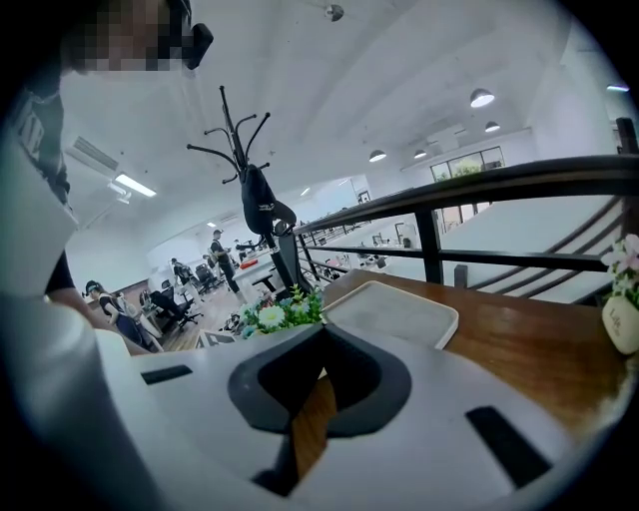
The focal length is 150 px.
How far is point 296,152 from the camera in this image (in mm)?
3648

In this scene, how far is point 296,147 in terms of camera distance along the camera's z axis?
3.57m

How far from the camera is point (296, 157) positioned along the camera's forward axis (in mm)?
3733

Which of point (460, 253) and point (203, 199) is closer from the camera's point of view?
point (460, 253)

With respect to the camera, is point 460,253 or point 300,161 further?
point 300,161

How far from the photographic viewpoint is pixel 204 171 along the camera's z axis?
2962mm

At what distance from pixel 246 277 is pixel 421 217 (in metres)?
1.94

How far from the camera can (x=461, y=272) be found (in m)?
1.42

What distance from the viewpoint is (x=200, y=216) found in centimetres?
345.8

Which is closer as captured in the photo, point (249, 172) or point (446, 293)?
point (446, 293)

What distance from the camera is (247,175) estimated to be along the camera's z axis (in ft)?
1.62

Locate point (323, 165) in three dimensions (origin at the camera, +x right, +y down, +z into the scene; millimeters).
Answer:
(35, -2634, 4173)

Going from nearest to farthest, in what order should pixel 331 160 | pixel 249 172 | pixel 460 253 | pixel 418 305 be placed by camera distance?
pixel 418 305
pixel 460 253
pixel 249 172
pixel 331 160

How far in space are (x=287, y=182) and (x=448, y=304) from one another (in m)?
4.49

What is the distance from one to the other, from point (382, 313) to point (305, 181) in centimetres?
453.8

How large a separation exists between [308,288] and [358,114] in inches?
175.81

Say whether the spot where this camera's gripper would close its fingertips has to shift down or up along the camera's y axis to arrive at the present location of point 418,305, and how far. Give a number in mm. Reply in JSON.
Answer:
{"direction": "down", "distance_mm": 80}

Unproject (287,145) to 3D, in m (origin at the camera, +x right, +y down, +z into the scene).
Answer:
(-0.943, -2.834, 3.437)

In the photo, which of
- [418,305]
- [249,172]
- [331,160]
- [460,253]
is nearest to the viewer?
[418,305]

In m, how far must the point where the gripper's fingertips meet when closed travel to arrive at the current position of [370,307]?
0.34

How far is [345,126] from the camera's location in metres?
3.47

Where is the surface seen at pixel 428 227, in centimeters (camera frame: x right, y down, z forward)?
(34.8, -8.4, 43.3)

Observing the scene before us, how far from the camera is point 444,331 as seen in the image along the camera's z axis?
0.755ft

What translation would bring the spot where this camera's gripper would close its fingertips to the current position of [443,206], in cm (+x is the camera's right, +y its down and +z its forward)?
(35.7, -18.8, 25.2)

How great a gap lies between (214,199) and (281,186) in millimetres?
1896

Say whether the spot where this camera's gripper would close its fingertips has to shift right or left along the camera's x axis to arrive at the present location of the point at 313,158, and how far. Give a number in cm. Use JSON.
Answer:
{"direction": "left", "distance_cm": 27.6}

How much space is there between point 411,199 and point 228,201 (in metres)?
4.54
